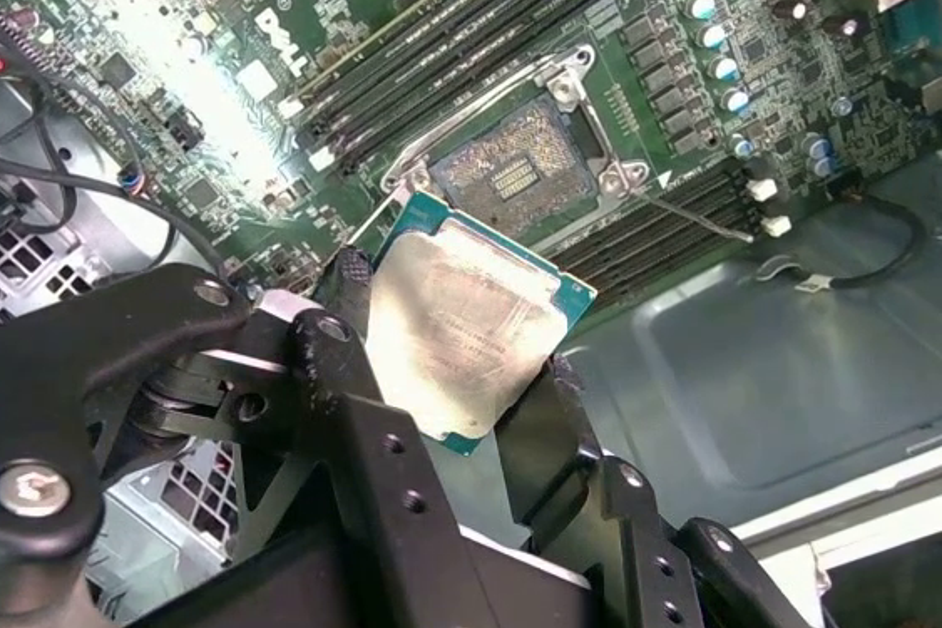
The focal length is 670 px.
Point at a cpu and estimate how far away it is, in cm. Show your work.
Position in the image: (482, 312)
Edge pixels: (372, 281), (535, 376)
Size in pixels = √((535 − 372)² + (376 − 281)²) = 189 px
Actual size ≈ 4.2 cm
Depth = focal length × actual size / size in pixels = 670 × 4.2 / 189 = 14.9 cm
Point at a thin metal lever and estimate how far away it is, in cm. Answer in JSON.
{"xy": [693, 215], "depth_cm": 29.9}
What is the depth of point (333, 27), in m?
0.261
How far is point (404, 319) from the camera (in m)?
0.141
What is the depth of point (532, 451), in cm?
13.9
